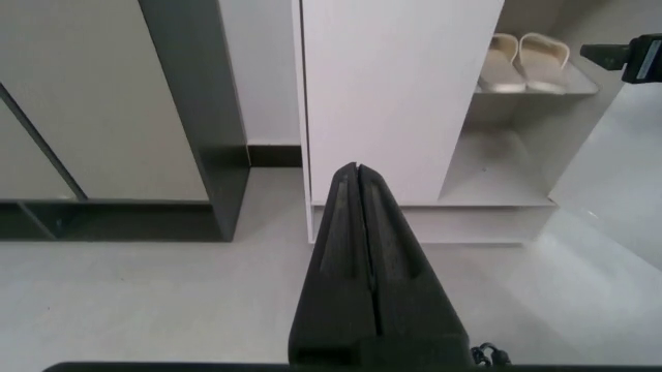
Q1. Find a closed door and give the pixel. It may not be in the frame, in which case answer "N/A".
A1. (393, 93)

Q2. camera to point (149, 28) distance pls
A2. 39.8 cm

